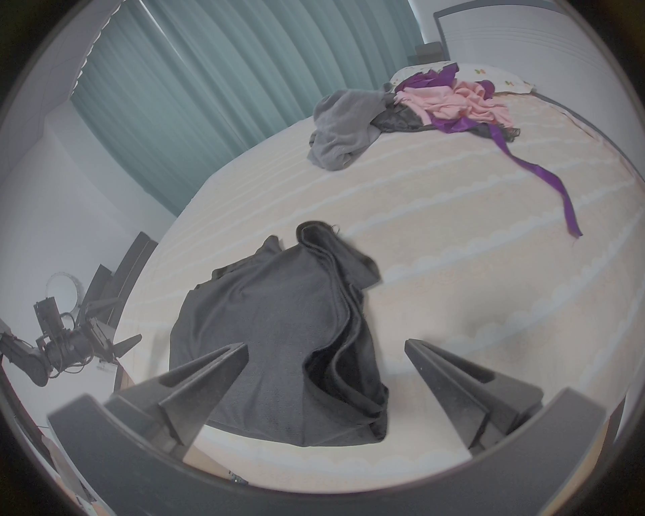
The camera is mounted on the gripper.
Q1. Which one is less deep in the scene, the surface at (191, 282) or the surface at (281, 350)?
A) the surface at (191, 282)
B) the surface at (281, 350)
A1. B

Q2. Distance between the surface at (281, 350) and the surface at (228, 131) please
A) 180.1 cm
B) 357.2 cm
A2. A

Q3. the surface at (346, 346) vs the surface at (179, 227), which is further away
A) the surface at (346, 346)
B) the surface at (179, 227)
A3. B

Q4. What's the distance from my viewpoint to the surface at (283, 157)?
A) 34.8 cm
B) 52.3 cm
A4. B

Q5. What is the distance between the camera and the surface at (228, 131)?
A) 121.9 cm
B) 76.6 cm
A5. A

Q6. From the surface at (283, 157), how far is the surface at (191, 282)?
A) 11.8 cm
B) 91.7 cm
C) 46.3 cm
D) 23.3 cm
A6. C

